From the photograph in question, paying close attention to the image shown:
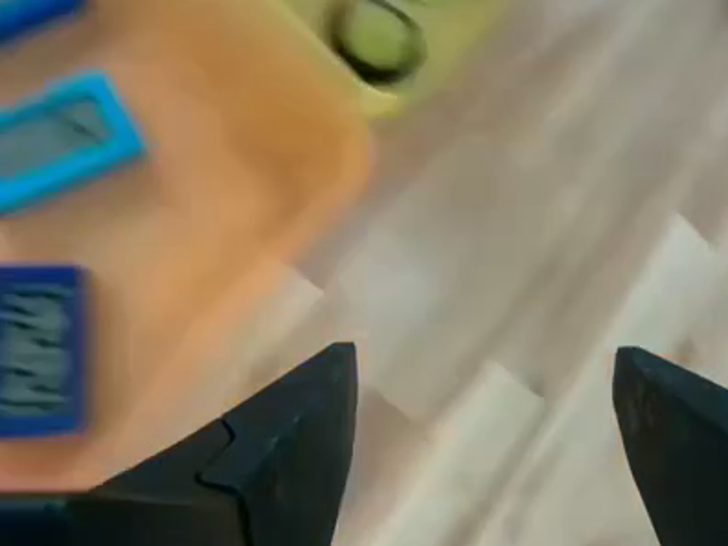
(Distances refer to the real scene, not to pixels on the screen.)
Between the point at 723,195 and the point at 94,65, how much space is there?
1.139ft

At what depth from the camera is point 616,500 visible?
299 mm

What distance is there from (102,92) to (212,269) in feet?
0.265

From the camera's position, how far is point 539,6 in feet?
1.078

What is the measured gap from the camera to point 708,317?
331mm

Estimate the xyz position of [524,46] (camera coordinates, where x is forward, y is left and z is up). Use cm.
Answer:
(32.2, -8.9, 12.5)

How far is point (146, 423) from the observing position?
0.249 metres

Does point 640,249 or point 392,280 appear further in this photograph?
point 640,249

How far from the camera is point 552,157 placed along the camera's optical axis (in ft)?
1.042

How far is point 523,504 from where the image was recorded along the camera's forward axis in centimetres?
28.6

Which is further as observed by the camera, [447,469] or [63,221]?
[447,469]

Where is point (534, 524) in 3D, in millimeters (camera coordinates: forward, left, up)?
(286, -84, -125)

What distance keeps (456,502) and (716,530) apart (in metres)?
0.221

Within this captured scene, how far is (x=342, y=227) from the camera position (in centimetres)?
28.2

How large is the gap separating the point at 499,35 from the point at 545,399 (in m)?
0.197

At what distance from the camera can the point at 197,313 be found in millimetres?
260

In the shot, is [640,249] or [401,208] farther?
[640,249]
